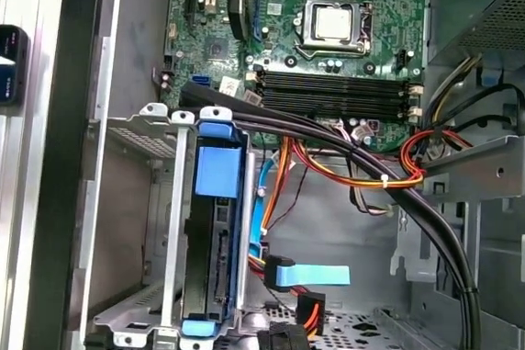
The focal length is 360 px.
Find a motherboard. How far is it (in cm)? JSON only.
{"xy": [324, 46], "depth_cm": 33.8}
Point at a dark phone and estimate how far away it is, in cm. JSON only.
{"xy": [0, 44], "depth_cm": 34.6}
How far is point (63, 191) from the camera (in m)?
0.177
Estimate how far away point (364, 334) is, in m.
0.274
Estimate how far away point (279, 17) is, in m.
0.343
